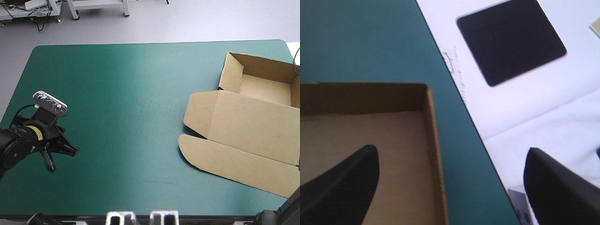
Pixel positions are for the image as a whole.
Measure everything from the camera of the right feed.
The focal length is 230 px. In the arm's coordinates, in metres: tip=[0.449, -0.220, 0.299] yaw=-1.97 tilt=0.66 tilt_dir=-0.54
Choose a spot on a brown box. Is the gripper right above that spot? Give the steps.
Brown box: pixel (370, 122)
Where the gripper would land: (432, 167)
Error right in the image: about -0.093 m
Error up in the image: about 0.062 m
Image right, in the arm's axes = (cos(yaw), sin(yaw)) = (cos(-1.97), sin(-1.97)) = (-0.389, -0.921)
Image up, in the arm's axes = (-sin(yaw), cos(yaw)) = (0.921, -0.389)
Move = error right * image right + error up * image up = -0.093 * (-0.389, -0.921) + 0.062 * (0.921, -0.389) = (0.093, 0.062) m
New position = tip + move = (0.449, -0.220) + (0.093, 0.062) = (0.542, -0.158) m
Distance to move = sqrt(0.093^2 + 0.062^2) = 0.112 m
Lined up (within 0.02 m)? 0.112 >= 0.02, so no
